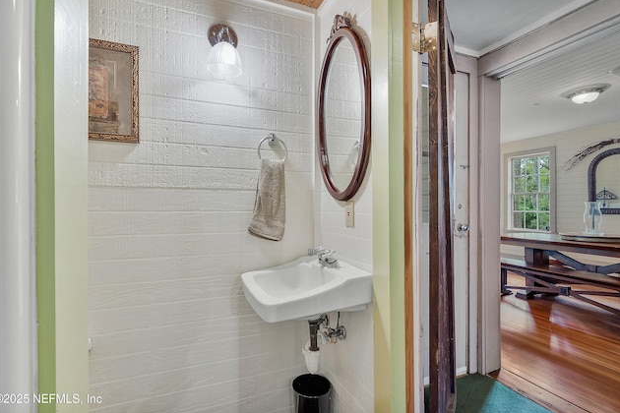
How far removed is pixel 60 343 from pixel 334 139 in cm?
139

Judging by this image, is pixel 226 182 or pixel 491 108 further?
pixel 491 108

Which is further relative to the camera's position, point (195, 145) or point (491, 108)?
point (491, 108)

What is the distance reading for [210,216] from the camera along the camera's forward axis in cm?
160

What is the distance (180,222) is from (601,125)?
20.3 feet

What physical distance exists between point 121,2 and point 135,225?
1.06 meters

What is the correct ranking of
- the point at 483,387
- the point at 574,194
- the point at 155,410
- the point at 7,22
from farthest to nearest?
the point at 574,194
the point at 483,387
the point at 155,410
the point at 7,22

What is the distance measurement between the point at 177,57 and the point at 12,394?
1.55 m

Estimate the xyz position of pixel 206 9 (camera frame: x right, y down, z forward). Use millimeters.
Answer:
(-541, -1027, 1597)

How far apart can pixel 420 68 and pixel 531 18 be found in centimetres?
109

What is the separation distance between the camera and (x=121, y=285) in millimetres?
1445

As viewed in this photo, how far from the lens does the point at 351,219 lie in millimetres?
1483

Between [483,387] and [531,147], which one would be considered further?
[531,147]

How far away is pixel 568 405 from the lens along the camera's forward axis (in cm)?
172

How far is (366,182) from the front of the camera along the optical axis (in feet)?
4.49

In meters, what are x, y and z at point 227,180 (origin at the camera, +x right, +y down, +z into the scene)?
(-0.44, -0.14, 1.63)

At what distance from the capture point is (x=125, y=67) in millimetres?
1439

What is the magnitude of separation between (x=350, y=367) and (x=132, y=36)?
190 cm

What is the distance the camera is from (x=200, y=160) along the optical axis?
1.58 meters

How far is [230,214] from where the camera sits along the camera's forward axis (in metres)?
1.64

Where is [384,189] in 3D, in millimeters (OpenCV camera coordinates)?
(291, -67, 1206)

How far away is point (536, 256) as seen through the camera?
379cm

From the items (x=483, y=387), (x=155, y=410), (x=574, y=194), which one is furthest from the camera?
(x=574, y=194)
